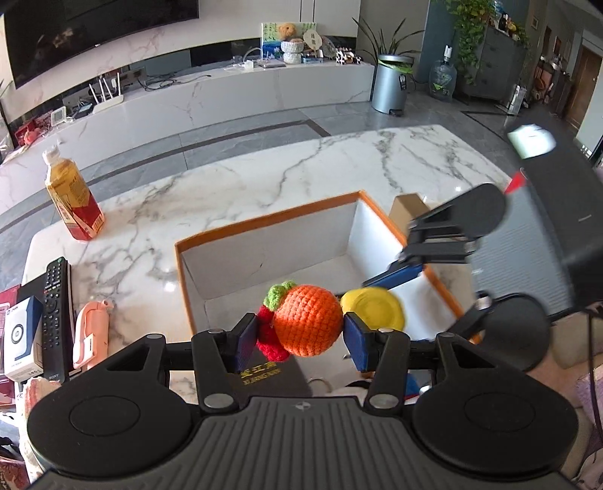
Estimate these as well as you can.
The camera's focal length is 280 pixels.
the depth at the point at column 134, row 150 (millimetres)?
1363
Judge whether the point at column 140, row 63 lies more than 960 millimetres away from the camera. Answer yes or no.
yes
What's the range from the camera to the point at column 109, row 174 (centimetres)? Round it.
121
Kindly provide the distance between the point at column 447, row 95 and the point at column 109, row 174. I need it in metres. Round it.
2.81
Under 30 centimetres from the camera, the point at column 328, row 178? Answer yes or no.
no
